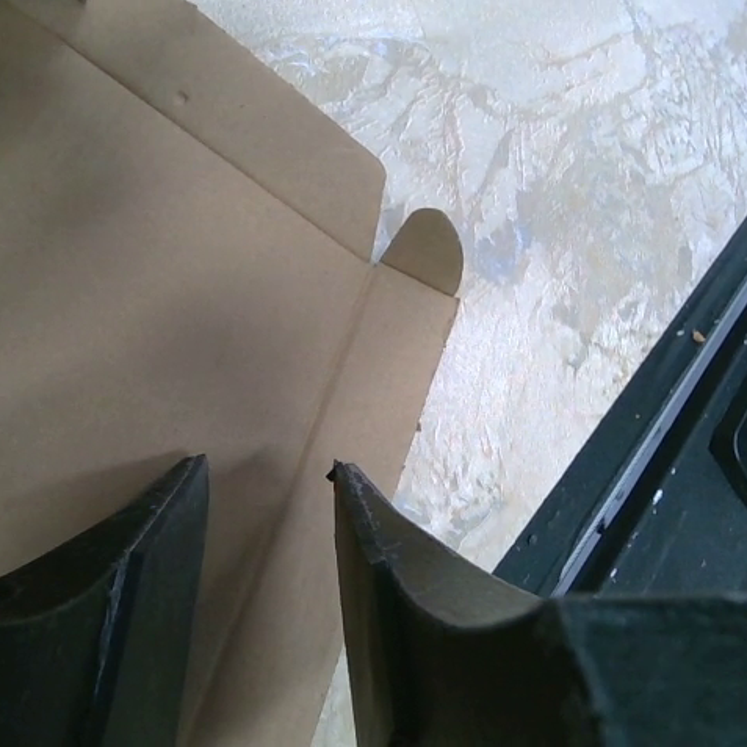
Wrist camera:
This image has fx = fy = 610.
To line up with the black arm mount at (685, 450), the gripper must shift right.
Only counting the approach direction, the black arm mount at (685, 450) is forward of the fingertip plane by 6.9 cm.
